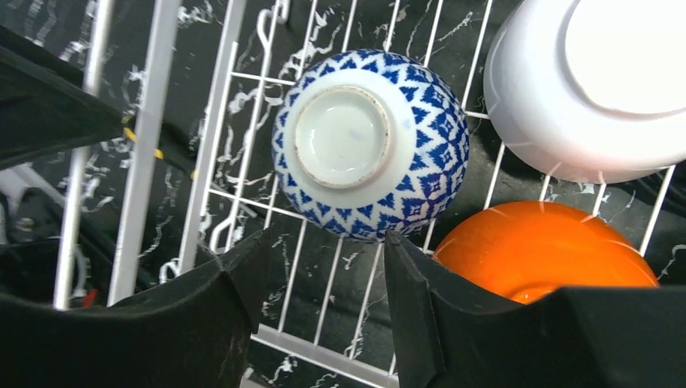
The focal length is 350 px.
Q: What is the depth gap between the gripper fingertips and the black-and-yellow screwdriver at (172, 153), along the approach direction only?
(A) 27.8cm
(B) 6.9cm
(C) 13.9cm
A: C
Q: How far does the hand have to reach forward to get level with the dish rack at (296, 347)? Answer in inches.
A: 0.3in.
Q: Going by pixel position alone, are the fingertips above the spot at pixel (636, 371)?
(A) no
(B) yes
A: B
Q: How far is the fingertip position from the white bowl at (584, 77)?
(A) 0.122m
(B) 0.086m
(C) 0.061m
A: A
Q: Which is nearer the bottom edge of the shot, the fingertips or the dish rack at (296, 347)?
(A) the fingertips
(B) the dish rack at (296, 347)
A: B
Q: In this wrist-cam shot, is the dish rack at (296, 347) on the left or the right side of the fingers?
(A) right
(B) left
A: B
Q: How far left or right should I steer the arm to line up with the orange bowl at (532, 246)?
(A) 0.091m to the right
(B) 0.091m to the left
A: A
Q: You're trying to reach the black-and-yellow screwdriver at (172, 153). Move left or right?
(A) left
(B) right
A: A
